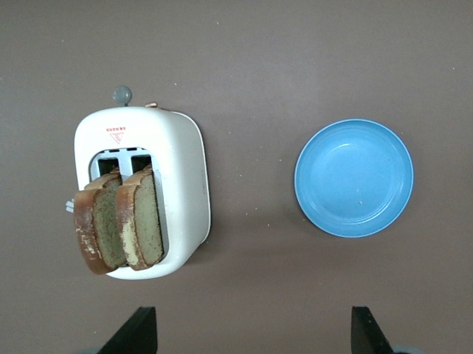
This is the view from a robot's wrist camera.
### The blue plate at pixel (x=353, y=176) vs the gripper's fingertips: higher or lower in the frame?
higher

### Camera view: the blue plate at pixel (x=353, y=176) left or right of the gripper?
right

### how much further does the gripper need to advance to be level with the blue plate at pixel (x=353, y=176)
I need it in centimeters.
40.4

